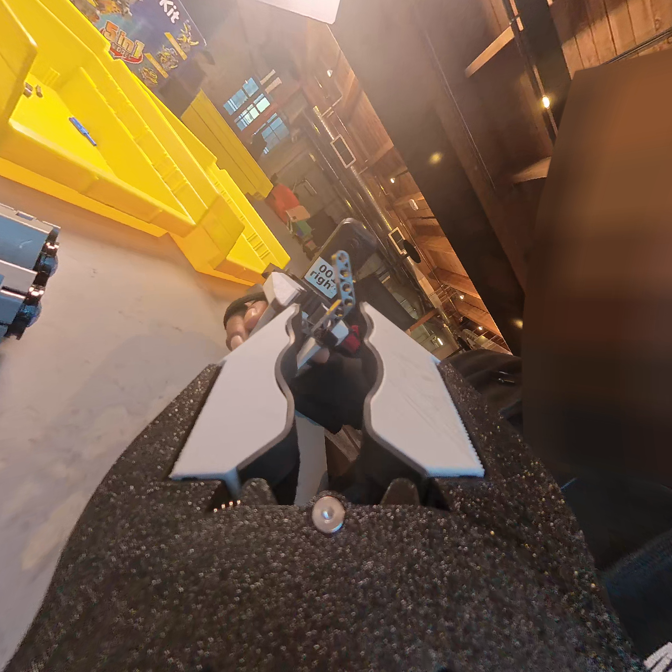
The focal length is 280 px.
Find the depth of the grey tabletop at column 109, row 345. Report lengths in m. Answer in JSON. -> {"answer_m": 0.21}
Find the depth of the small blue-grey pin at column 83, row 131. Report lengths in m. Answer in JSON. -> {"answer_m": 0.38}
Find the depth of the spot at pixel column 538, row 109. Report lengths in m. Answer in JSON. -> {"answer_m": 2.70}
